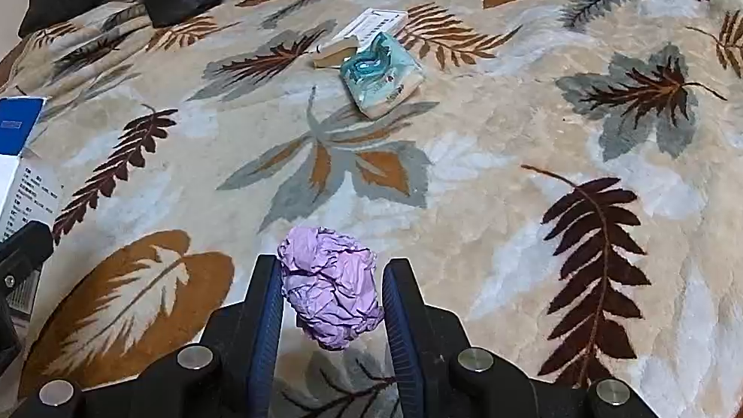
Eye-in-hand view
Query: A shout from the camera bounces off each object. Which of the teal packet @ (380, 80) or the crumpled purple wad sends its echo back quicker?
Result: The crumpled purple wad
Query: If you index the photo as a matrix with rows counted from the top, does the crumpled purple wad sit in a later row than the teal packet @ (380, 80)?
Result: Yes
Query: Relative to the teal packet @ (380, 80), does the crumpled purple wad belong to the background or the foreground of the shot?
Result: The foreground
